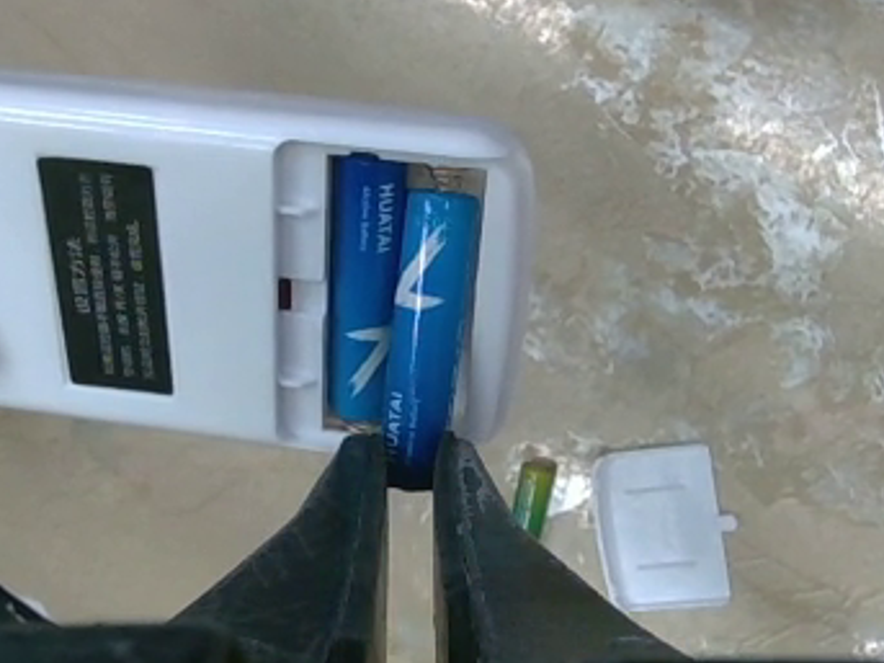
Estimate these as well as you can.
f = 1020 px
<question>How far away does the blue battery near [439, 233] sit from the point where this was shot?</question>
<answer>5.4 inches.</answer>
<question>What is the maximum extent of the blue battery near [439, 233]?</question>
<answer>1.7 inches.</answer>
